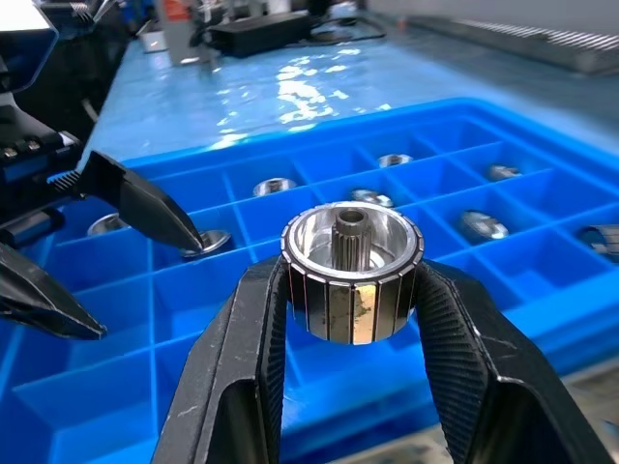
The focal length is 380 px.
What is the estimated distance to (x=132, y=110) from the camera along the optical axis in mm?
551

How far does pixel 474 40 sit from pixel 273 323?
0.873m

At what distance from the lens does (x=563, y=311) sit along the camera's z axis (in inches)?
5.71

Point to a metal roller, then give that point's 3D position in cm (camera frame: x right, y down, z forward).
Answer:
(352, 275), at (1.1, 1.0, 8.5)

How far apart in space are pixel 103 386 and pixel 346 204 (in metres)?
0.136

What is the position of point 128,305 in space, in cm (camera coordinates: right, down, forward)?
(-9.5, 4.0, 20.5)

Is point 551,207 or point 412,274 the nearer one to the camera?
point 412,274

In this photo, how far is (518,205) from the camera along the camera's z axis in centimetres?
23.6

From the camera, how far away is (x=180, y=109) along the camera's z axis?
53.7 cm

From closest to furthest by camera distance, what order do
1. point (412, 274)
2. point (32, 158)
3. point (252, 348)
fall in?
point (252, 348) < point (412, 274) < point (32, 158)

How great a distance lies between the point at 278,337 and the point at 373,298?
25mm

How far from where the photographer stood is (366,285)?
82mm

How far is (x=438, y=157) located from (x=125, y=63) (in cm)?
75.8

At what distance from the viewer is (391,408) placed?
13.6cm

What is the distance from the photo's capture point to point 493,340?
64 mm

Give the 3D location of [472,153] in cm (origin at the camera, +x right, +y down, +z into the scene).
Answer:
(13.3, -6.2, 29.8)

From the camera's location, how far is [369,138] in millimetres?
319

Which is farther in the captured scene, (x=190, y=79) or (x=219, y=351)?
(x=190, y=79)
